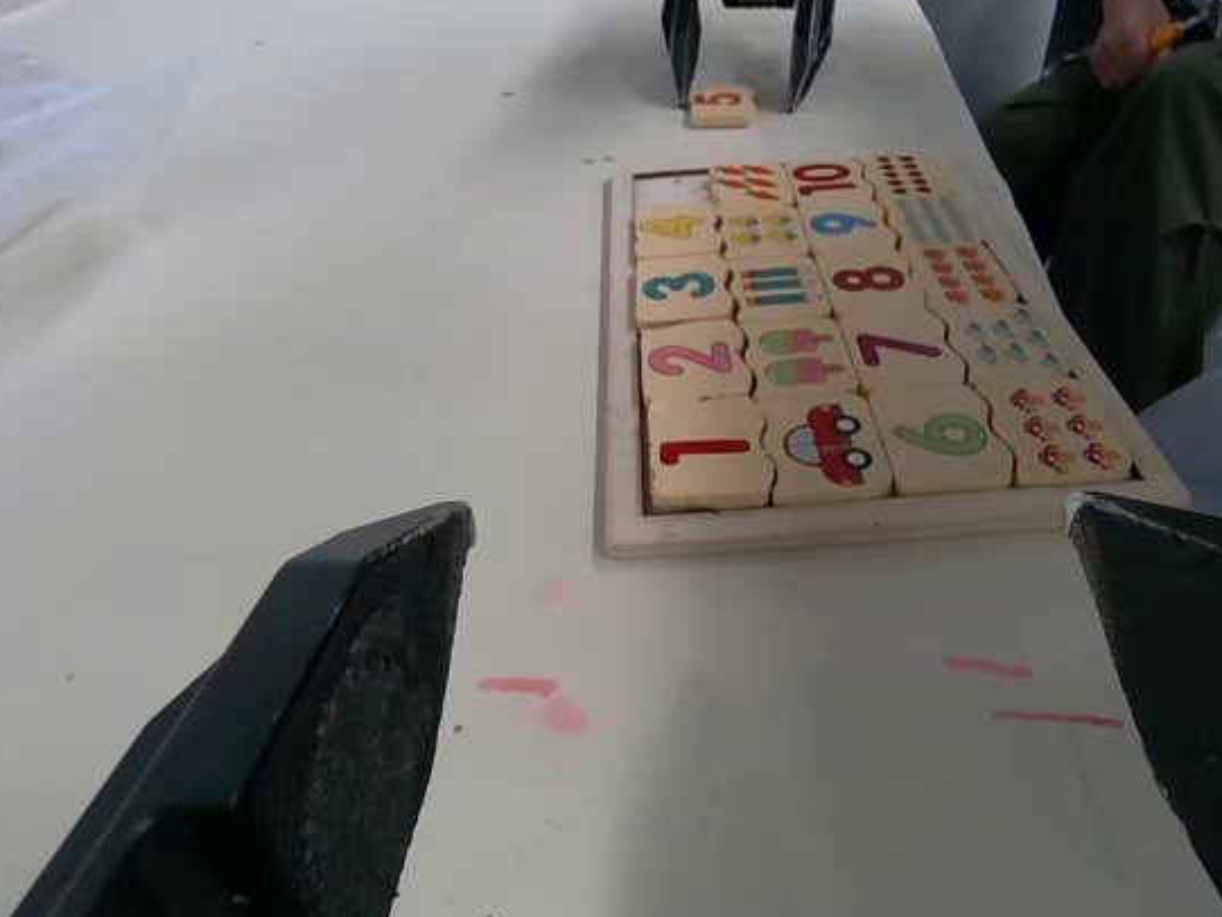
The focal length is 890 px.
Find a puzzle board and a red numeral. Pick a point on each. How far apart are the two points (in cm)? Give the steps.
Puzzle board: pixel (836, 369), depth ~ 23.5 cm
Red numeral: pixel (873, 344), depth ~ 24.2 cm
Gap in the image plane ~ 1.3 cm
Depth gap = 24.2 - 23.5 = 0.7 cm
Distance = sqrt(gap in the image plane**2 + depth gap**2) = sqrt(1.3**2 + 0.7**2) = 1.5 cm
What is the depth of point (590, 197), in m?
0.33
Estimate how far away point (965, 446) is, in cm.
20.9
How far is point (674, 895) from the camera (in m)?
0.14
